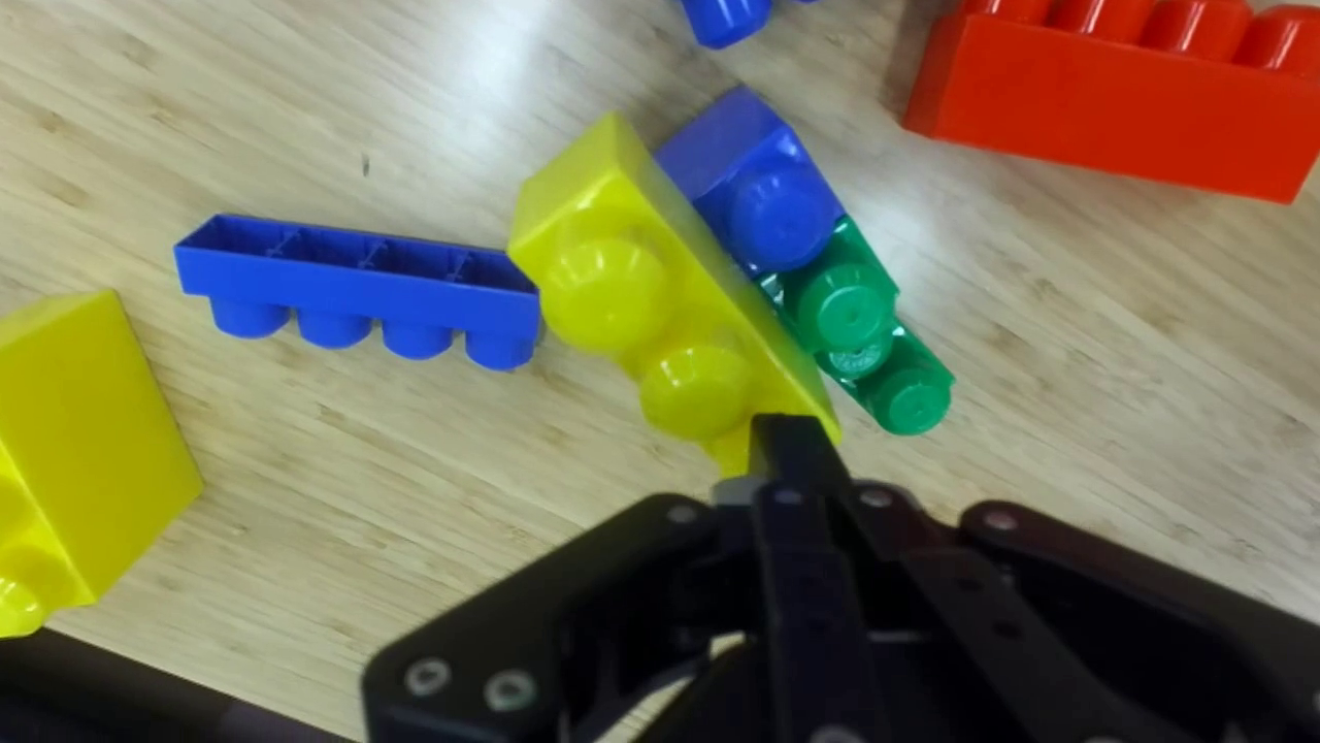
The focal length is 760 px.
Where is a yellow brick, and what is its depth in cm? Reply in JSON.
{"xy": [661, 298], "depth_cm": 16.6}
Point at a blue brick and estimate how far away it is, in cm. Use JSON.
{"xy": [360, 280], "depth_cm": 28.0}
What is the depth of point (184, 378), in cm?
32.9
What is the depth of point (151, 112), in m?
0.28
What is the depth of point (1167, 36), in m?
0.23
